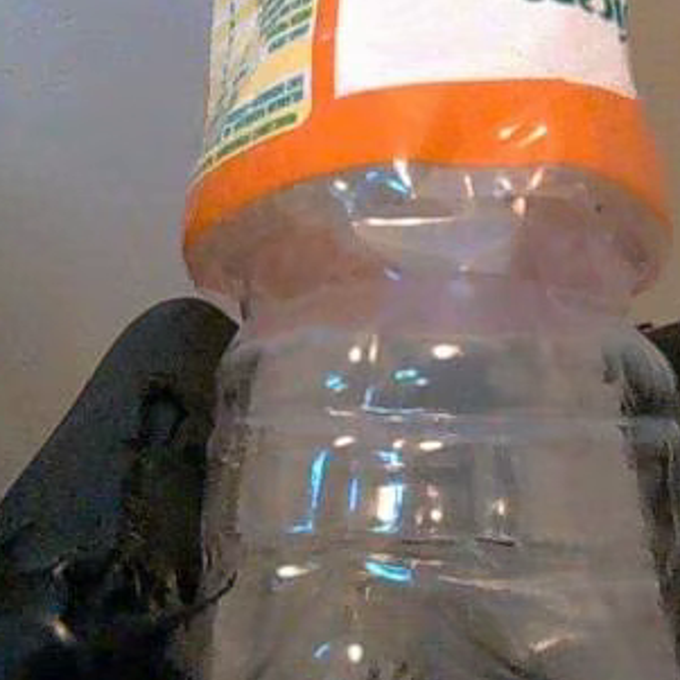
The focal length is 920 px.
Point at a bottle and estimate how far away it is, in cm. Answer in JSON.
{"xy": [464, 624], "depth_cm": 6.6}
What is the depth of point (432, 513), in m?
0.068
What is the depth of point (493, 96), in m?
0.075
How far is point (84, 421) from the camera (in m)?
0.073
